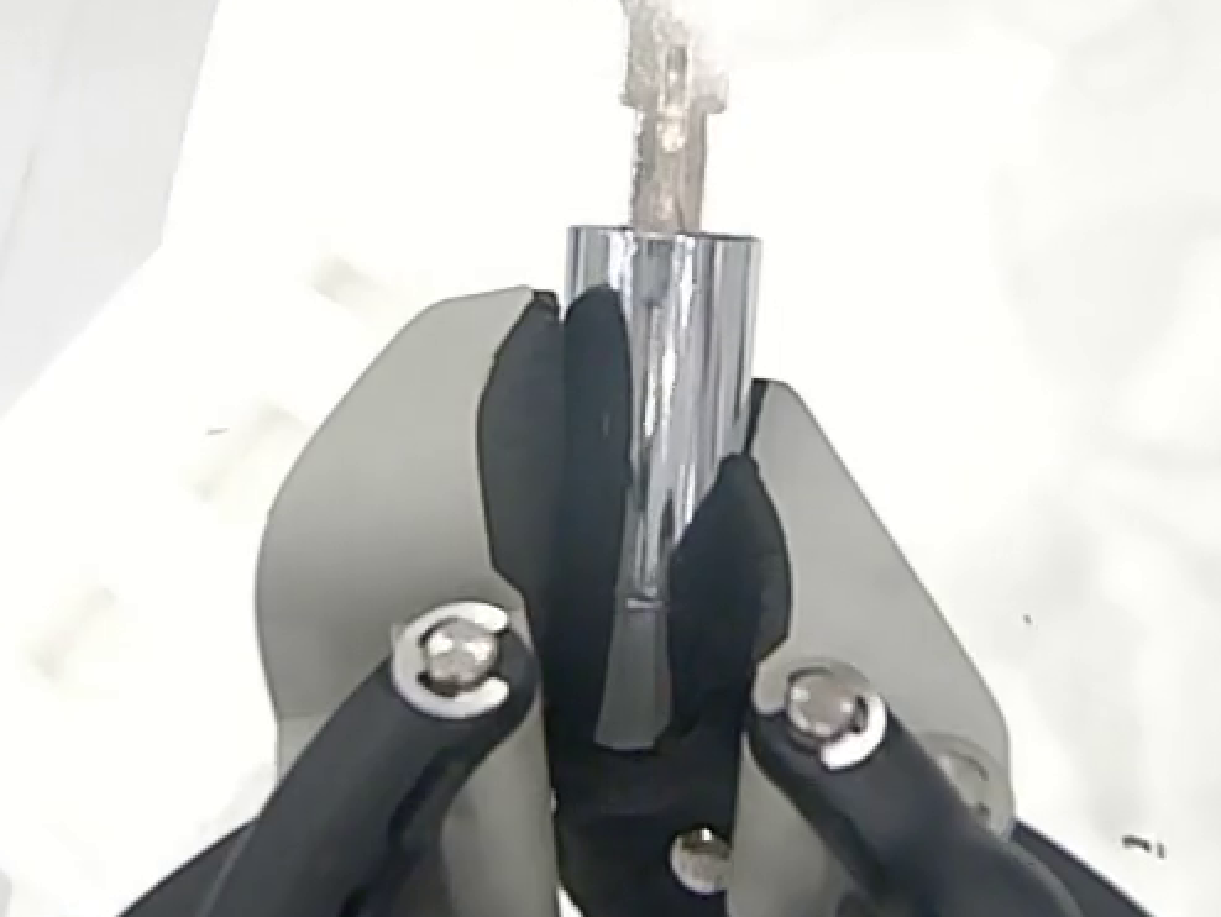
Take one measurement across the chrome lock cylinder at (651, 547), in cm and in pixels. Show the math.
Real span ≈ 4.7 cm
Opposite edges: (643, 748), (664, 232)
Span in pixels = √((664 - 643)² + (748 - 232)²) = 516 px
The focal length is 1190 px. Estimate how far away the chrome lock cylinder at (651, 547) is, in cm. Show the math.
Depth = focal length · real span / span in pixels = 1190 · 4.7 / 516 = 10.8 cm
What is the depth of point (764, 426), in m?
0.116
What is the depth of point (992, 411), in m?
0.443
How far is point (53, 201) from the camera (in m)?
1.509
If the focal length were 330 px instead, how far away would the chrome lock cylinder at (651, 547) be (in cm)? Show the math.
Depth = focal length · real span / span in pixels = 330 · 4.7 / 516 = 3.0 cm
